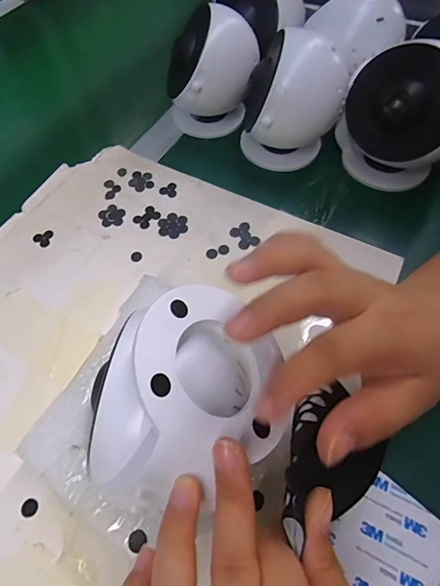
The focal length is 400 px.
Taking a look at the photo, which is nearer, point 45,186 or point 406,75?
point 406,75

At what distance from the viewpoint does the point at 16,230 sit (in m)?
0.376

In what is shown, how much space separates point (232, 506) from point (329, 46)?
34.9cm

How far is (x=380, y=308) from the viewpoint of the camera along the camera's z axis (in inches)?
7.22

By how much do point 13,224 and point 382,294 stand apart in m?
0.343

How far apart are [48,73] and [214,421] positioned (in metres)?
0.974

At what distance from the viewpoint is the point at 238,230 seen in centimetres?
37.7

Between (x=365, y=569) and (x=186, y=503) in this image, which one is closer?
(x=186, y=503)

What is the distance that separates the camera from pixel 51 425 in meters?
0.263

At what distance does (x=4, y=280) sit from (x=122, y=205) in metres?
0.130

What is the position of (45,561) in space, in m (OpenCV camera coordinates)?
(-0.106, 0.159, 0.263)

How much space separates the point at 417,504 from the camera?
280 mm

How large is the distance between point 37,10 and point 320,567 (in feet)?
3.255

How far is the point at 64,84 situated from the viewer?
0.883m

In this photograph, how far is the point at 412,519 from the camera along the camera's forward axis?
276mm

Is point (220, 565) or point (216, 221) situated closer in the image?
point (220, 565)

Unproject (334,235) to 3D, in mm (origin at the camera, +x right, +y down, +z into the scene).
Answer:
(105, -56, 377)

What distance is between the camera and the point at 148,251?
368 mm

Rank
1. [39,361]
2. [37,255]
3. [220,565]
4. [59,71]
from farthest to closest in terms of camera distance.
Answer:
1. [59,71]
2. [37,255]
3. [39,361]
4. [220,565]

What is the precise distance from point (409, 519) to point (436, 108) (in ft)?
0.984

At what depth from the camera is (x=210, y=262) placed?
0.362 meters

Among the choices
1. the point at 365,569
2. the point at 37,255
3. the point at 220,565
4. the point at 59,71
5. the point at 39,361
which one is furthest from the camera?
the point at 59,71

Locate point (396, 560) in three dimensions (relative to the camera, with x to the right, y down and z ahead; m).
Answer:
(0.100, 0.150, 0.266)
